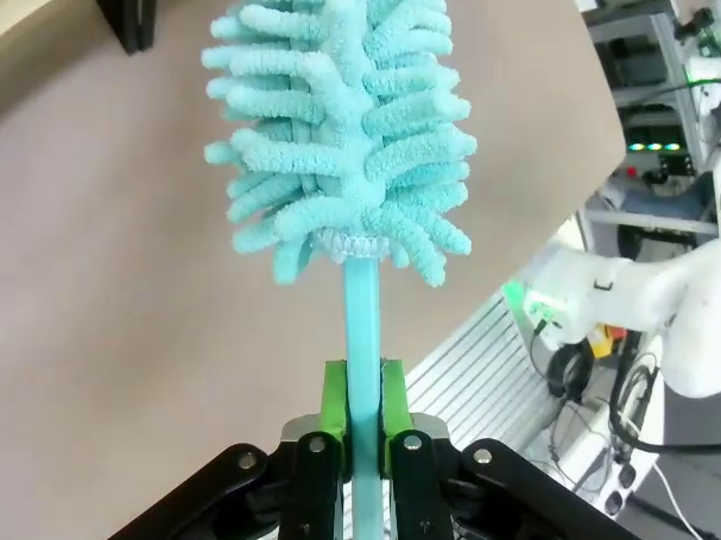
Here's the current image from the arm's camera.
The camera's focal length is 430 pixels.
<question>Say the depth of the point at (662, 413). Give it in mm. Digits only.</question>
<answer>1011</answer>
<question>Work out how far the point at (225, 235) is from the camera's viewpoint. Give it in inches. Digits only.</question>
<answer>14.3</answer>
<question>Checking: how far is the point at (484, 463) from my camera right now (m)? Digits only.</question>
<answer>0.095</answer>
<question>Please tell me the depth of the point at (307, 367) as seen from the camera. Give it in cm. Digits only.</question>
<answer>42.1</answer>
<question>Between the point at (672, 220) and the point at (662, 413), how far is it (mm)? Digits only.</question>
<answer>936</answer>
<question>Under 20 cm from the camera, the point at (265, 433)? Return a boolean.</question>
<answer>False</answer>
